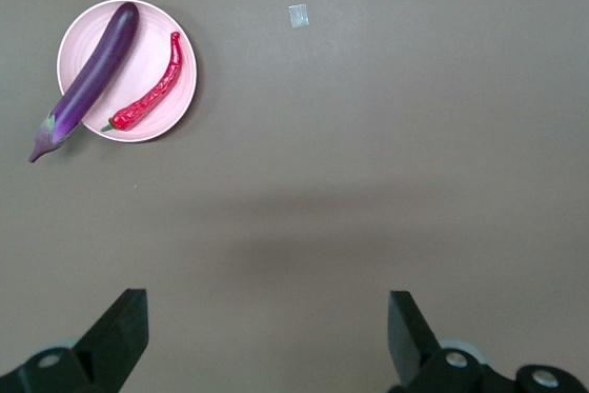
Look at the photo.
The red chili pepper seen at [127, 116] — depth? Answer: It's 0.580 metres away.
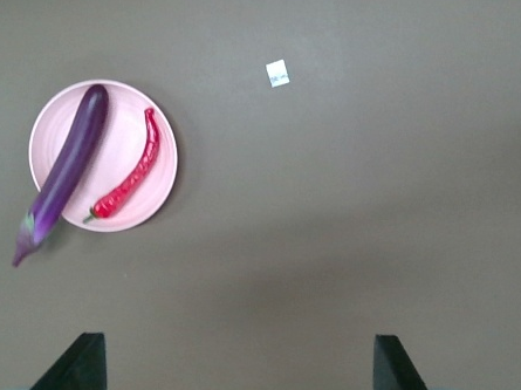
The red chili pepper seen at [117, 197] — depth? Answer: It's 0.602 metres away.
